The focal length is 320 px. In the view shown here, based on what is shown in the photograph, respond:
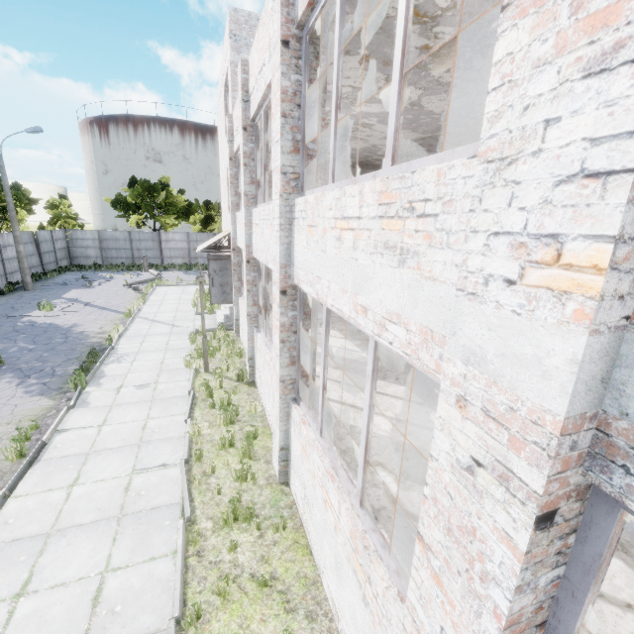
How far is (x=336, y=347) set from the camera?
34.2 ft

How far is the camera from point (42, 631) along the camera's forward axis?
3.97 meters

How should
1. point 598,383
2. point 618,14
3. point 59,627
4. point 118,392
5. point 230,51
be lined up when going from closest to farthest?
point 618,14 → point 598,383 → point 59,627 → point 118,392 → point 230,51

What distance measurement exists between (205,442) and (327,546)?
422 centimetres

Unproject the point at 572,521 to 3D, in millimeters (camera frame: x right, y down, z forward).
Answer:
(1089, 873, 1354)

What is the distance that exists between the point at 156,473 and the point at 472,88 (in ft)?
34.1

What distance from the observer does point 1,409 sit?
8.46 m

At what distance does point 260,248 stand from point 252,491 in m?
5.49

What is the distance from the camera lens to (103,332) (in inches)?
568

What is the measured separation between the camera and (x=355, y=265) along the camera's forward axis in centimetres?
304

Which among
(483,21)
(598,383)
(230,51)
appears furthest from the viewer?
(230,51)

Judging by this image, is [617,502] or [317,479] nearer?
[617,502]

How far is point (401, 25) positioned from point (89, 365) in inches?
508

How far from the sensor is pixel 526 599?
1415 millimetres

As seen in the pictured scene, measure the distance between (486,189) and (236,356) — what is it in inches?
454

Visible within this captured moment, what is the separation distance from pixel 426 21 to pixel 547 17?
4.81 metres

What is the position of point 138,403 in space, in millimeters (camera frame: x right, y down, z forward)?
(-5059, 2452, 8969)

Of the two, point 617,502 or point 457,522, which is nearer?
point 617,502

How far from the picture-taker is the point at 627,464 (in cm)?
112

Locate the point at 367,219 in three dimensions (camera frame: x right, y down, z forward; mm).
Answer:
(437, -853, 2771)

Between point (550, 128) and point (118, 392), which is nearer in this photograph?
point (550, 128)

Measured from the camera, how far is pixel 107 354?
1198cm

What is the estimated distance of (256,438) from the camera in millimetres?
7637
